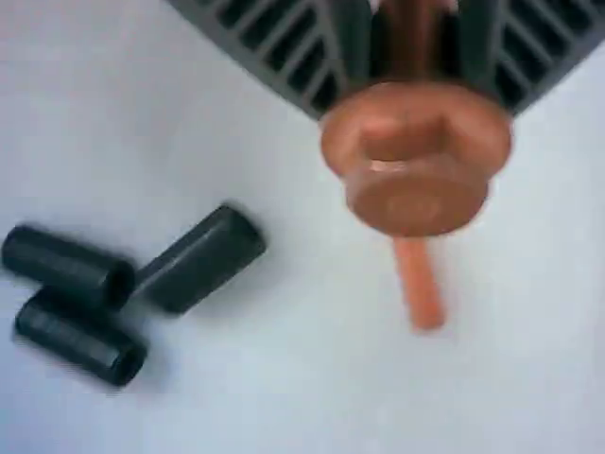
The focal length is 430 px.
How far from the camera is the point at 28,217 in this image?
0.697 feet

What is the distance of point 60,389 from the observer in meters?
0.218

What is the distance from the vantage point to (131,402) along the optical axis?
0.224 meters

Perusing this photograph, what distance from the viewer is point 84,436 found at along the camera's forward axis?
0.221 m

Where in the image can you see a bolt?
[416,165]

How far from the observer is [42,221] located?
8.42 inches

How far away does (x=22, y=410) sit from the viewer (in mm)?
215

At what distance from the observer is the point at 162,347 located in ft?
0.742
